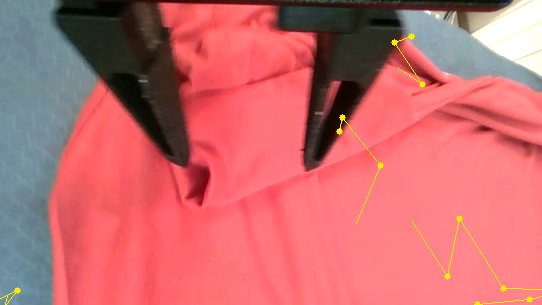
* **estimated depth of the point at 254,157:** 15.7 centimeters.
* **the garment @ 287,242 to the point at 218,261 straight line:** 4.6 centimeters.
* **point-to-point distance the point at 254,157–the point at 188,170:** 3.7 centimeters.
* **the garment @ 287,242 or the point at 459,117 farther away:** The point at 459,117.
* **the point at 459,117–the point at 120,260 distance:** 32.9 centimeters.
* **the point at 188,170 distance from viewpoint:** 14.7 centimeters.
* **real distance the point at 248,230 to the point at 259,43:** 11.8 centimeters.
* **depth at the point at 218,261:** 16.0 centimeters.
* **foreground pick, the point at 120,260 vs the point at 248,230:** The point at 120,260.
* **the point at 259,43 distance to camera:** 17.0 centimeters.
